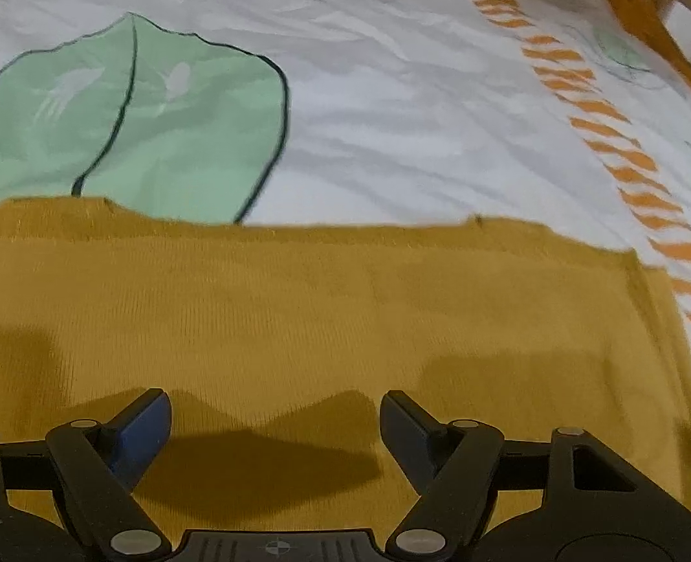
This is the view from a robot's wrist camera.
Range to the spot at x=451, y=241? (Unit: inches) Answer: The camera is 8.8 inches from the spot at x=451, y=241.
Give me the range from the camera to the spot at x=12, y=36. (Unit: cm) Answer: I'd say 26.7 centimetres.
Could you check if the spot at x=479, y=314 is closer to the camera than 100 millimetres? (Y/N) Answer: N.
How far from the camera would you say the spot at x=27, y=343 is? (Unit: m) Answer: The camera is 0.146 metres from the spot at x=27, y=343.
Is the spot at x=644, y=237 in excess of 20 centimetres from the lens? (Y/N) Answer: Y.
